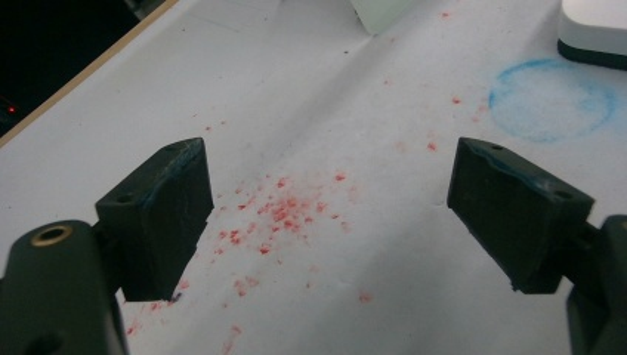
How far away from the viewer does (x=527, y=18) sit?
0.559 feet

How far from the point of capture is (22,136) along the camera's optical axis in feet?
1.08

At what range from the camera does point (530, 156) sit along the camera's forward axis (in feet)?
0.43

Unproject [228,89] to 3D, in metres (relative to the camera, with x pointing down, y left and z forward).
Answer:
(-0.066, 0.063, 0.238)

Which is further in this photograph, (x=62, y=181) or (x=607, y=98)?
(x=62, y=181)

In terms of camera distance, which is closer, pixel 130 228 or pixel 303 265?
pixel 130 228

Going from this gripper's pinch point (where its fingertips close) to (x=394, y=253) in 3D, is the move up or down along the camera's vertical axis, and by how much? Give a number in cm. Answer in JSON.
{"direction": "down", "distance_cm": 3.5}

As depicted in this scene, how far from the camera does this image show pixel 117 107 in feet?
0.94

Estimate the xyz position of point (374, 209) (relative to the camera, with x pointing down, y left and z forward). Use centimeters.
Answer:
(1.4, -2.7, 14.4)

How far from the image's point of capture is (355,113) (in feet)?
0.59

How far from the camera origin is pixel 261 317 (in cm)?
13.6

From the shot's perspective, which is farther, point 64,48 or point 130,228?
point 64,48

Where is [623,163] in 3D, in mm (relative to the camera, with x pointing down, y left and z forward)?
(-5, -114, 118)

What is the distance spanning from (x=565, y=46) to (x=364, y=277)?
0.14m

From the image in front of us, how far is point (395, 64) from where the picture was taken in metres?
0.19

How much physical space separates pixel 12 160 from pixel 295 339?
34.6cm

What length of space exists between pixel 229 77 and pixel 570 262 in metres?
0.23

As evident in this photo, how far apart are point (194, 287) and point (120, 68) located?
281 millimetres

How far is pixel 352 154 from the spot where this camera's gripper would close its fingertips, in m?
0.06

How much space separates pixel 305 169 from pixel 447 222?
0.247 feet

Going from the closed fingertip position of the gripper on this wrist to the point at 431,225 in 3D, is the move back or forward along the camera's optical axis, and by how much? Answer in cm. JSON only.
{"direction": "forward", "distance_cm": 2.3}

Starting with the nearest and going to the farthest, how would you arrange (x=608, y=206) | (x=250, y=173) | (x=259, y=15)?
(x=608, y=206)
(x=250, y=173)
(x=259, y=15)

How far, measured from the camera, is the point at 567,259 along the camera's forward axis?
0.07 meters

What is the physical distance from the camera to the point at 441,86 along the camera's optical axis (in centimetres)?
16.8

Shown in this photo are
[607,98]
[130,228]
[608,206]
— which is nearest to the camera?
[130,228]

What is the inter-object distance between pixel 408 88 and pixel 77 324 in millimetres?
171

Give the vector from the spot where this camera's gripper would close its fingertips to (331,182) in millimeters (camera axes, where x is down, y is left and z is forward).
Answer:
(7, -4, 53)
